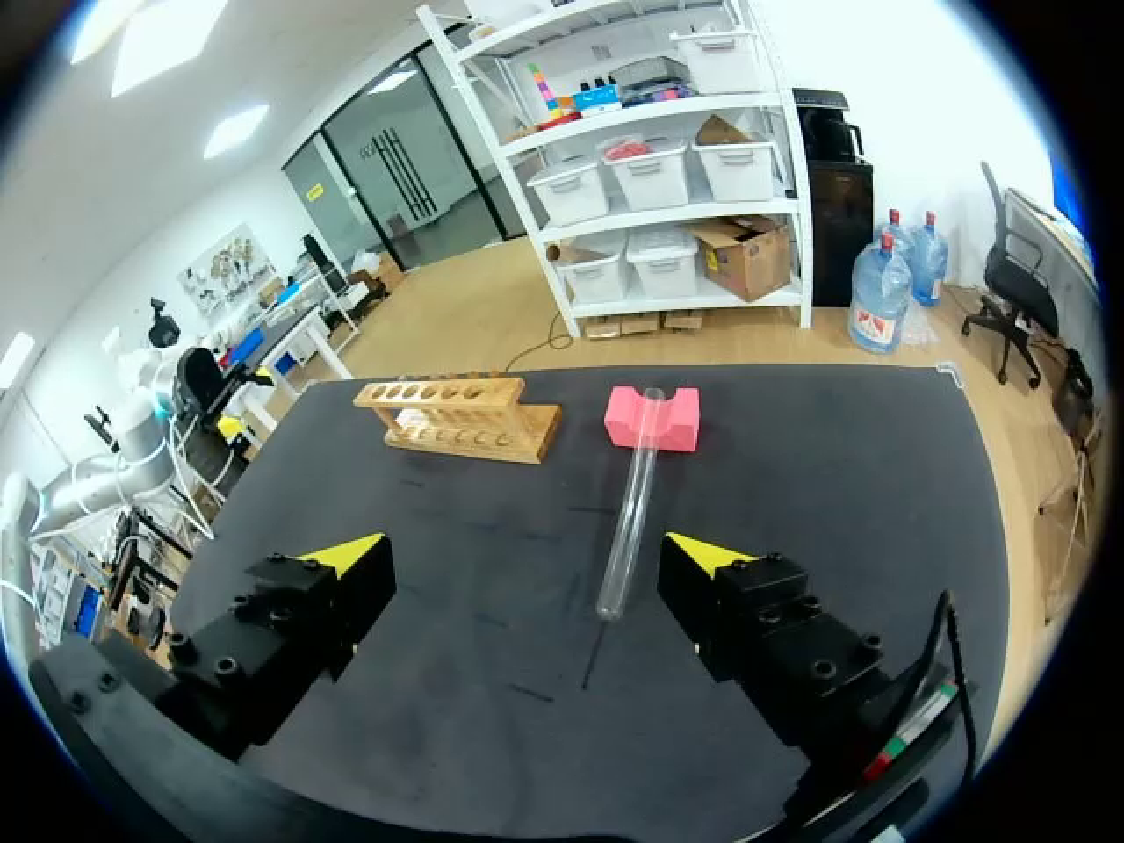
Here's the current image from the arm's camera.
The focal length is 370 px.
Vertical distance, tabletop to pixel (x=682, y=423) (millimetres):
36
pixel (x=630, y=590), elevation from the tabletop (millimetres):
0
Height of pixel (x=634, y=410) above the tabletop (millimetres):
30
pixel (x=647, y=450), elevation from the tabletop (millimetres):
27
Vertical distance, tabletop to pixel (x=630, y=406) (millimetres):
33
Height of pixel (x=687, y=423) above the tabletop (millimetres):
36
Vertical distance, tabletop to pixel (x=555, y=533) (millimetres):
0
